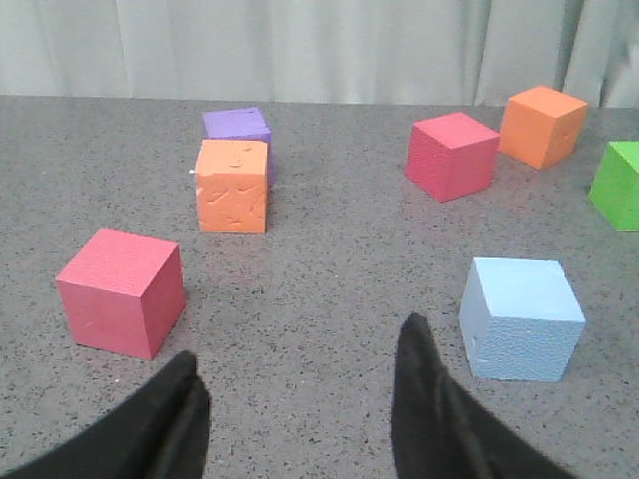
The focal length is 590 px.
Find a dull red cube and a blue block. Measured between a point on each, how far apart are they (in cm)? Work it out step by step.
Dull red cube: pixel (122, 291), depth ≈ 38.0 cm
Blue block: pixel (522, 319), depth ≈ 37.3 cm
Gap across the image ≈ 25.5 cm
Depth gap = 38.0 - 37.3 = 0.7 cm
Distance = √(gap across the image² + depth gap²) = √(25.5² + 0.7²) = 25.5 cm
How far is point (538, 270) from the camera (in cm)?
41.0
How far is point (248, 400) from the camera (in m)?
0.390
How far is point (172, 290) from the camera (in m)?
0.428
